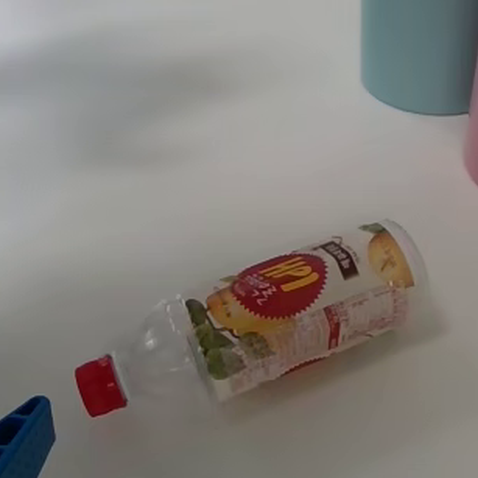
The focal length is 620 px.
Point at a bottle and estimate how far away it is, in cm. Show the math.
Position in the image: (262, 321)
Endpoints: (81, 396), (421, 258)
Apparent span = √((421 - 81)² + (396 - 258)²) = 367 px
True span ≈ 20.9 cm
Distance from the camera = focal length · true span / apparent span = 620 · 20.9 / 367 = 35.3 cm
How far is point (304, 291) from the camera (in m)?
0.348
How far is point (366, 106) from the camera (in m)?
0.580
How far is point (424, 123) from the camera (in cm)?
55.6
